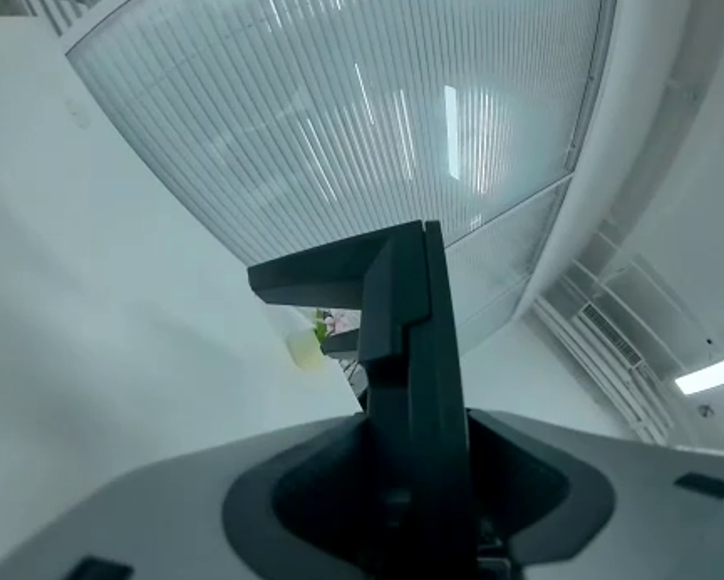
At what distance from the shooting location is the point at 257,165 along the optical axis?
54.0 cm

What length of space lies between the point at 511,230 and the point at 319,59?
1221mm

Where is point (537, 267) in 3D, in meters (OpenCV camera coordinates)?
(1.464, -0.194, 1.800)

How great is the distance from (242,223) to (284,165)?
18.3cm

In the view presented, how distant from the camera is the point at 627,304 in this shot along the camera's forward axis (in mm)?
1898

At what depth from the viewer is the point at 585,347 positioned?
2.07 m

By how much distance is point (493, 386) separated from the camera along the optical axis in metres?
2.60

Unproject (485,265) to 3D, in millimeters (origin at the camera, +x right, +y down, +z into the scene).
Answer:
(723, -146, 1369)

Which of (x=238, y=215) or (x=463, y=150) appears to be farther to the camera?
(x=463, y=150)

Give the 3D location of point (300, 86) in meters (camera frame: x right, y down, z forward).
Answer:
(-0.144, -0.418, 0.447)

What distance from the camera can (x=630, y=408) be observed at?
1.67 meters

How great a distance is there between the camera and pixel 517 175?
901 millimetres

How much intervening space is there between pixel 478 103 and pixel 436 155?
0.21 metres

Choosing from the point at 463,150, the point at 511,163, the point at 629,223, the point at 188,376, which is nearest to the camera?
the point at 188,376

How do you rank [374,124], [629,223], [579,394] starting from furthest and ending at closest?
[579,394], [629,223], [374,124]

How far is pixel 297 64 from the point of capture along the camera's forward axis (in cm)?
41.0

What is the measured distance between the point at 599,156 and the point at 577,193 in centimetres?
27.8

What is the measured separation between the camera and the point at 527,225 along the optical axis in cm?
125.2

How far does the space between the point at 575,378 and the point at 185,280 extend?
11.983 feet

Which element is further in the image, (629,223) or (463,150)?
(629,223)

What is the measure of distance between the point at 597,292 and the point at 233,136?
11.661 feet

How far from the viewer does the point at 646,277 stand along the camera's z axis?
154.9 cm

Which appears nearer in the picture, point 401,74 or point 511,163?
point 401,74
